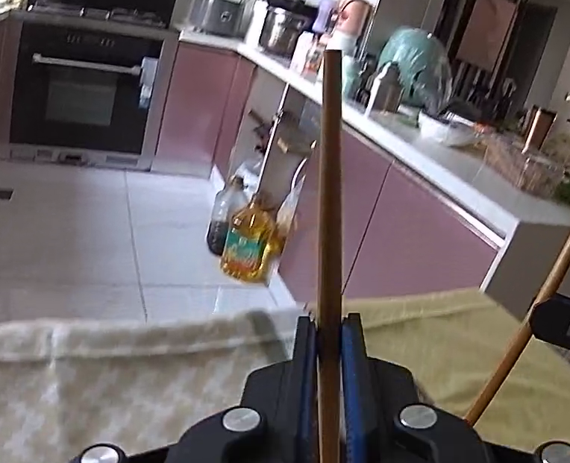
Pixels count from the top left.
Input: Check the photo: how much farther is the point at (51,39) than the point at (392,209)?
Options: 789 mm | 2920 mm | 1518 mm | 5617 mm
Output: 789 mm
Input: What's the additional depth of the point at (461,26) compared with the point at (166,70)?
Options: 661 mm | 402 mm | 1086 mm
Output: 1086 mm
Input: Straight-line distance, the point at (563,423) to the point at (166,70)?
Options: 2245 mm | 1530 mm
Output: 2245 mm
Input: the point at (95,420) further than 500 mm from cam
Options: No | Yes
Output: No
Input: Find the distance between the point at (423,197) and the camera.
Options: 456 mm | 998 mm
Output: 998 mm
Input: Distance of the point at (51,39) relative to the point at (461,26)?
Options: 3012 mm | 11514 mm | 5889 mm | 1541 mm
Output: 3012 mm
Input: Work out how far the point at (95,420) is from the point at (392,209).
Options: 1811 mm | 3603 mm | 910 mm | 457 mm
Output: 910 mm
Input: What's the depth of the point at (563,423) in this frame?
Options: 874 mm | 1842 mm | 415 mm
Output: 415 mm
